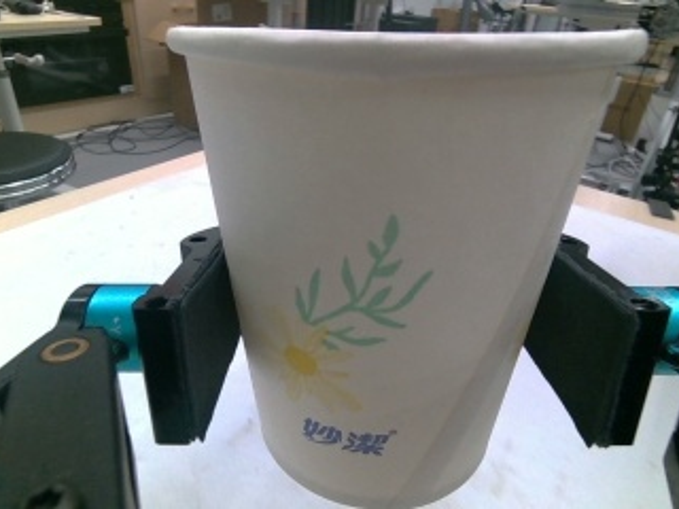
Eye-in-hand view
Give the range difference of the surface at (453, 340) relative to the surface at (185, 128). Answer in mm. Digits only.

-2437

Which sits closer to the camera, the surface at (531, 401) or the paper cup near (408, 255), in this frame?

paper cup near (408, 255)

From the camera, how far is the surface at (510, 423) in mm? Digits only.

210

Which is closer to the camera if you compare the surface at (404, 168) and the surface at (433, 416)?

surface at (404, 168)

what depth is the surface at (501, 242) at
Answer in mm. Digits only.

66

